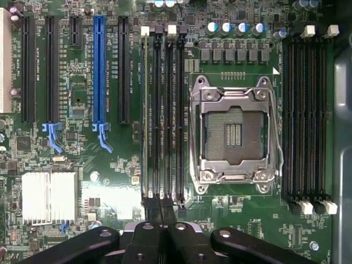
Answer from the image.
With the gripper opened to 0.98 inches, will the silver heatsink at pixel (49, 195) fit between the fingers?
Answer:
No.
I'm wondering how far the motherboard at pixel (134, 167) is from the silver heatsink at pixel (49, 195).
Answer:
~3.0 inches.
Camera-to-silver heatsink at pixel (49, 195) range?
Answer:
~8.4 inches.
